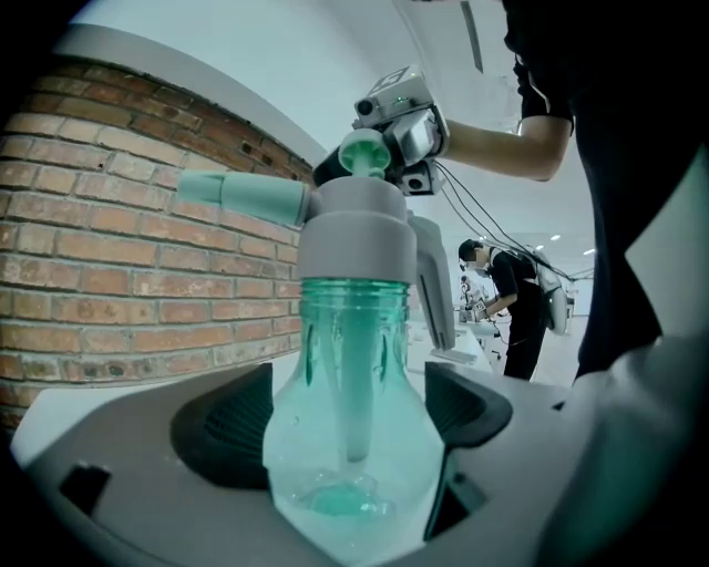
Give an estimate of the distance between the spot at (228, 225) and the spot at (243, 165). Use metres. 0.186 meters
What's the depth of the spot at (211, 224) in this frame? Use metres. 0.313 meters
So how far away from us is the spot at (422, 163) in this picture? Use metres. 0.160 meters
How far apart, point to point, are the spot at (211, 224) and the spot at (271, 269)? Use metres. 0.208 meters
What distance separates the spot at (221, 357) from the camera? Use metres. 0.329 meters
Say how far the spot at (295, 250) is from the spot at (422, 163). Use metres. 0.475 meters
